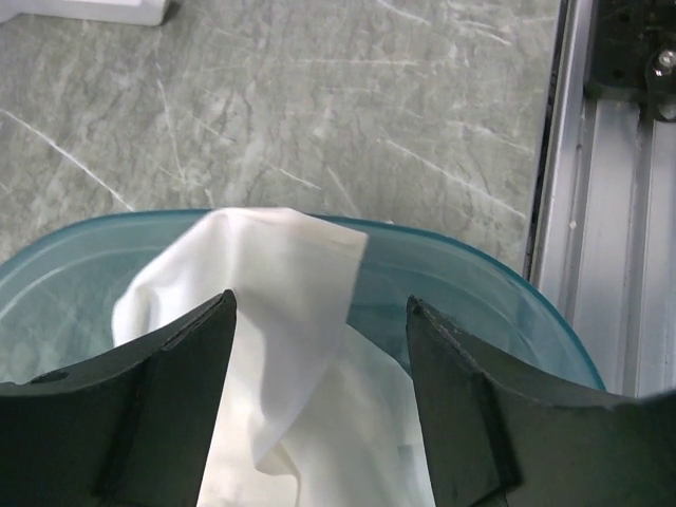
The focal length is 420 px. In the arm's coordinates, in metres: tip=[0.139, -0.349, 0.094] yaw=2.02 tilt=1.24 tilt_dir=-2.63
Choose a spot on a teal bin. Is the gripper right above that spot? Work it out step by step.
Teal bin: at (61, 285)
Spot straight below the gripper: (322, 307)
Error right in the picture ~ -0.115 m
Error up in the picture ~ 0.012 m
Picture right, in the arm's axes = (cos(yaw), sin(yaw)) = (cos(2.02), sin(2.02)) = (-0.434, 0.901)
Picture up, in the arm's axes = (-sin(yaw), cos(yaw)) = (-0.901, -0.434)
Move = error right * picture right + error up * picture up = -0.115 * (-0.434, 0.901) + 0.012 * (-0.901, -0.434) = (0.039, -0.109) m
New position = tip + move = (0.139, -0.349) + (0.039, -0.109) = (0.178, -0.458) m
Length of the move = sqrt(0.039**2 + (-0.109)**2) = 0.116 m
Lined up (within 0.02 m)? 0.116 >= 0.02, so no
